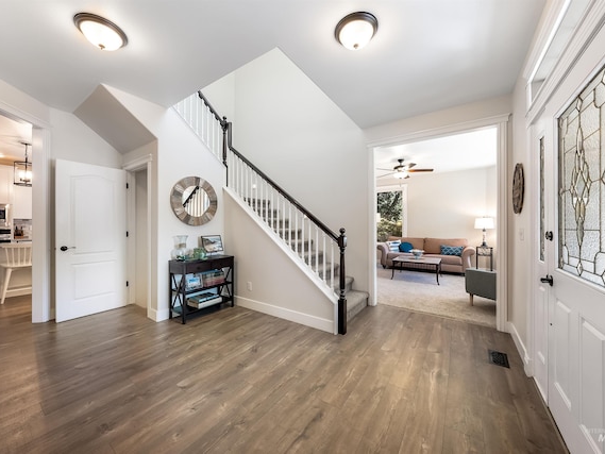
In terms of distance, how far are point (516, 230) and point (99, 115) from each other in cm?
511

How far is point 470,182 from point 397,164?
249 cm

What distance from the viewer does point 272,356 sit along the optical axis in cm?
245

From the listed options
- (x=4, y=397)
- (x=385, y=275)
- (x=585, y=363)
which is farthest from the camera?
(x=385, y=275)

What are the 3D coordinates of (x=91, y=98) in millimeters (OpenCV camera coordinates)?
(-2522, -1537, 3007)

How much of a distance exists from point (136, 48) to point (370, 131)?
9.77 ft

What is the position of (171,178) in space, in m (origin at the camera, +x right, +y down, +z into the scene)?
(-1.78, -0.66, 3.44)

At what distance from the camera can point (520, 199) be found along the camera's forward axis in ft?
8.23

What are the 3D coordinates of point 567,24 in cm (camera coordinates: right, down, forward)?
(160, -123, 162)

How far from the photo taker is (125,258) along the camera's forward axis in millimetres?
3827

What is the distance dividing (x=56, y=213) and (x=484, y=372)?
195 inches

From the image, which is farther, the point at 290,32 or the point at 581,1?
the point at 290,32

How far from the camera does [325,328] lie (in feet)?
9.94

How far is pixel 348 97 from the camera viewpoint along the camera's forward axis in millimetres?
3068

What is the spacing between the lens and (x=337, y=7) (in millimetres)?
1807

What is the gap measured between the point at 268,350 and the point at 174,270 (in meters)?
1.65

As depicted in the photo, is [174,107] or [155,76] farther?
[174,107]

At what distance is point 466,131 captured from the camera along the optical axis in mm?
3220

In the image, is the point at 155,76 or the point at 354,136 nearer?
the point at 155,76

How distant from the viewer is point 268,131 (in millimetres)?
4963

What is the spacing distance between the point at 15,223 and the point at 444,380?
7.36 meters

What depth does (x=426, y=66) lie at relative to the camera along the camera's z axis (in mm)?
2455

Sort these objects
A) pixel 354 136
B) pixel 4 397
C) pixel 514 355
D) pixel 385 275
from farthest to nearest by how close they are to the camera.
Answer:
pixel 385 275 > pixel 354 136 > pixel 514 355 > pixel 4 397
